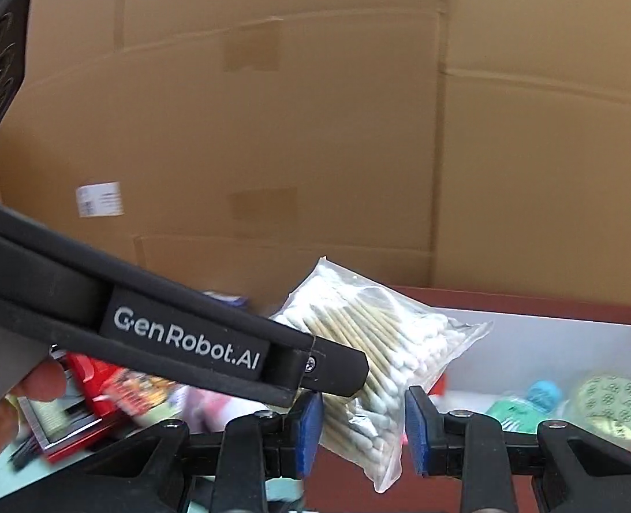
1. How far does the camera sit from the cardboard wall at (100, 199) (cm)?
Its depth is about 49.1 cm.
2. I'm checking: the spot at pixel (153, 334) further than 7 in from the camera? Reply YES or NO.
NO
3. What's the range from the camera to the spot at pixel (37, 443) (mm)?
I'd say 326 mm.
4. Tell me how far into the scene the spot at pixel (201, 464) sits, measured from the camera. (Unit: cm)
I'd estimate 8.5 cm.
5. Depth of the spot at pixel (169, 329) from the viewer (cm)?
I'd estimate 8.3 cm.
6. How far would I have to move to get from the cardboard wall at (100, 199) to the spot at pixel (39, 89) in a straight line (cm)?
Approximately 19.9 cm.
